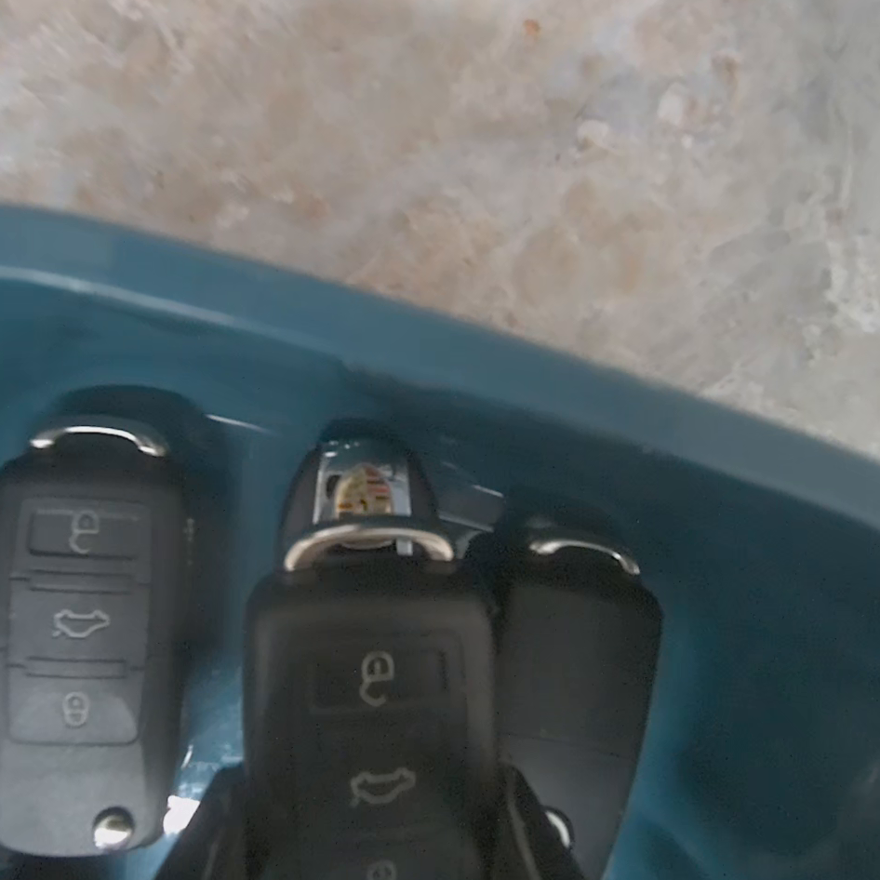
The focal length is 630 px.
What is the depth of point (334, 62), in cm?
11.8
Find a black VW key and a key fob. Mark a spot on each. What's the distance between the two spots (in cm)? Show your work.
Black VW key: at (368, 672), depth ≈ 8.2 cm
Key fob: at (84, 563), depth ≈ 10.1 cm
Offset in the image plane ≈ 4.7 cm
Depth offset = 10.1 - 8.2 = 1.9 cm
Distance = √(offset in the image plane² + depth offset²) = √(4.7² + 1.9²) = 5.1 cm
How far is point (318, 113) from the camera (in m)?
0.119
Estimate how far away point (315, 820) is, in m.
0.081
